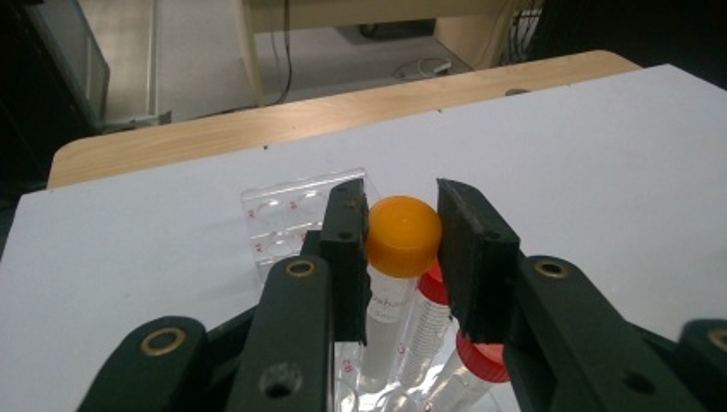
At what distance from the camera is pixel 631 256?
293 millimetres

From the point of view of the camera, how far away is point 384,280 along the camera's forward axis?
0.104m

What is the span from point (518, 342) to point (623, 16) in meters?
1.392

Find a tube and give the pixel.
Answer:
(386, 323)

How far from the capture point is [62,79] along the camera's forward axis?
1098 millimetres

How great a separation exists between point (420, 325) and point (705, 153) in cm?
44.4

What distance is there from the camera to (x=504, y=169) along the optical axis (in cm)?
36.0

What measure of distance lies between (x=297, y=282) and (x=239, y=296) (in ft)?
0.668

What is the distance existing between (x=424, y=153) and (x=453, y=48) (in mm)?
1985

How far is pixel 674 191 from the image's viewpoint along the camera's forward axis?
35.0cm

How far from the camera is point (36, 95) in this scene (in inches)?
41.26

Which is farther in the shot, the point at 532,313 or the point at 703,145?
the point at 703,145

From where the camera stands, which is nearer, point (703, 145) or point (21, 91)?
point (703, 145)

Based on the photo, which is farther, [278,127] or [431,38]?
[431,38]

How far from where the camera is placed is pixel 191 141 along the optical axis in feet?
1.302

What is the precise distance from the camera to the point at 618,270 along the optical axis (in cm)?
28.3

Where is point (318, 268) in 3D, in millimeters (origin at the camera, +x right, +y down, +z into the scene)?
(-9, 12, 72)

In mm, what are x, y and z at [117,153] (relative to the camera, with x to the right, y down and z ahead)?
(-251, -54, 378)
